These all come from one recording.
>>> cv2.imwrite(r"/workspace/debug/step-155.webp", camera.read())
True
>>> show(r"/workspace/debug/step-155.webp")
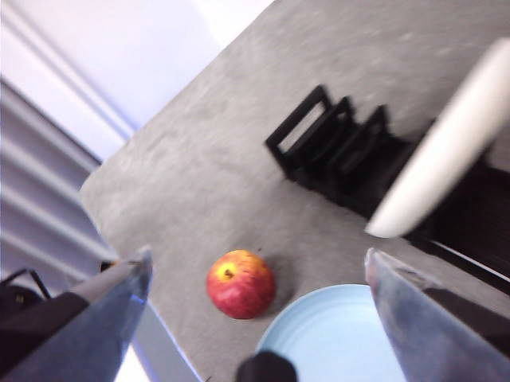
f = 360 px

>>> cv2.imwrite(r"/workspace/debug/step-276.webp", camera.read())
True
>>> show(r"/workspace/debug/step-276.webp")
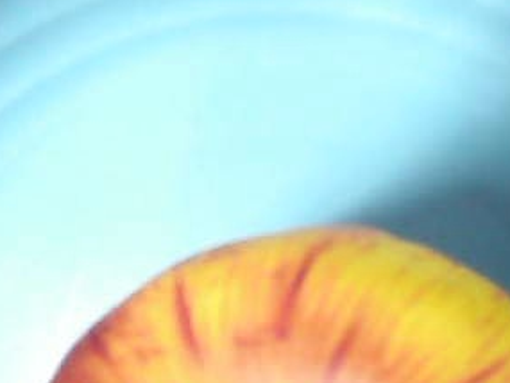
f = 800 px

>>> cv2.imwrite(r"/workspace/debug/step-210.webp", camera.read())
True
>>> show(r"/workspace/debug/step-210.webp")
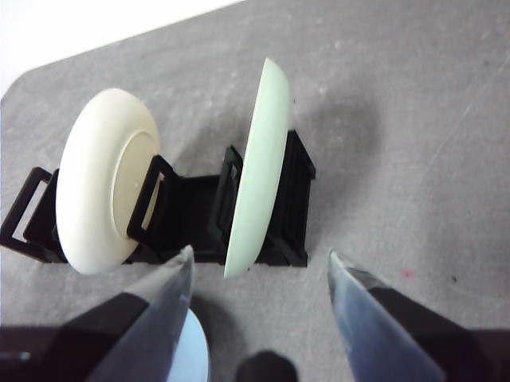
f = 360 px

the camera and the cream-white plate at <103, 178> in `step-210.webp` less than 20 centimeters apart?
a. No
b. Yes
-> a
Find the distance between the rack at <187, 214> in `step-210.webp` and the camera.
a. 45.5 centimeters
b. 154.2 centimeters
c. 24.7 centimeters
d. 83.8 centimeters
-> a
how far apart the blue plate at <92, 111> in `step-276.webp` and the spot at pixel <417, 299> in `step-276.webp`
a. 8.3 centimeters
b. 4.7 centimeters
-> a
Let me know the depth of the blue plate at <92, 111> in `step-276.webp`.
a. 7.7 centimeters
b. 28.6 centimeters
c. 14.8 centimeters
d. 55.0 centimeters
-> c
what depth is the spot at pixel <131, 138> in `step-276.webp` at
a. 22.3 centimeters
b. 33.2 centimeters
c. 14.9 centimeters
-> c
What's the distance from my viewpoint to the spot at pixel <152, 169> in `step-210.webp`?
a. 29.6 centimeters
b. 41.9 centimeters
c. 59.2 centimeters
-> b
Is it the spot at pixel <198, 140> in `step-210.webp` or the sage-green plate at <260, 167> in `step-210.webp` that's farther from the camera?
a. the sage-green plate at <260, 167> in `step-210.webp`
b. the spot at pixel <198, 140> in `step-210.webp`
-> b
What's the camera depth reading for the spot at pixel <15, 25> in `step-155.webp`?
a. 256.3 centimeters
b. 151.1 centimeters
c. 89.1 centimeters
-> c
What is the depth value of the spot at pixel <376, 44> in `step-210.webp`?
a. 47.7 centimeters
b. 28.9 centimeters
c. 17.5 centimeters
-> a
